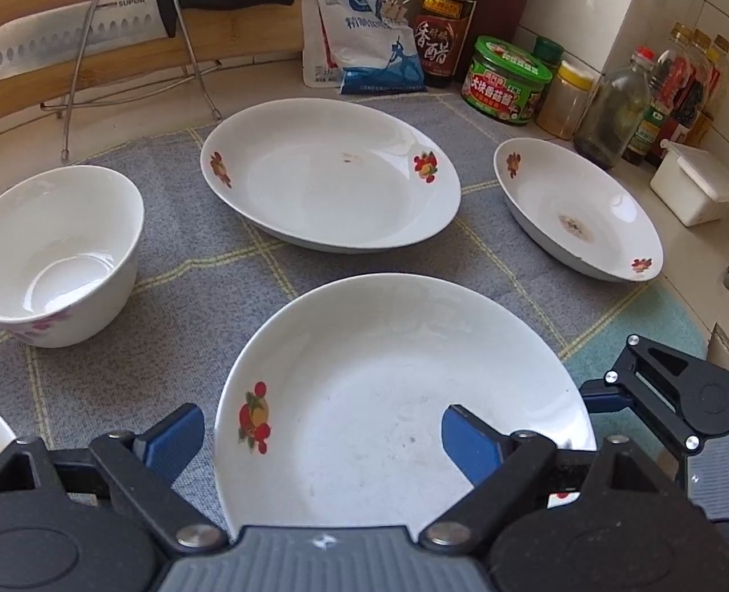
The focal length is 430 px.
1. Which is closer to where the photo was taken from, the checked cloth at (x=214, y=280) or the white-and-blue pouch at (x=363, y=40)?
The checked cloth is the nearer one.
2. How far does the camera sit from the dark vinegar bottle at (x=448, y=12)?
About 16.4 in from the camera.
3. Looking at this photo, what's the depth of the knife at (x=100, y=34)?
It's roughly 9.7 in from the lens.
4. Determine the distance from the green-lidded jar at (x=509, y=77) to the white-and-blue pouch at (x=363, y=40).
Roughly 6.8 in in a straight line.
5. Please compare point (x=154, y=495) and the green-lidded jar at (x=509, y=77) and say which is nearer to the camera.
point (x=154, y=495)
